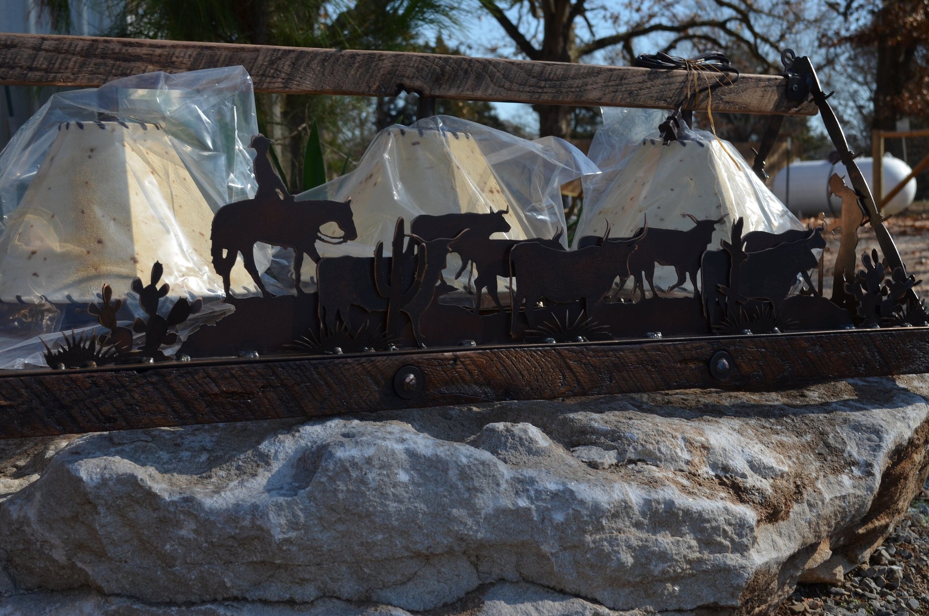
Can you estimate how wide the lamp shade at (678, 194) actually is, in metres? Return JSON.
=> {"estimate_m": 0.30}
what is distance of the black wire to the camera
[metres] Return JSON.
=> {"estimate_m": 1.86}
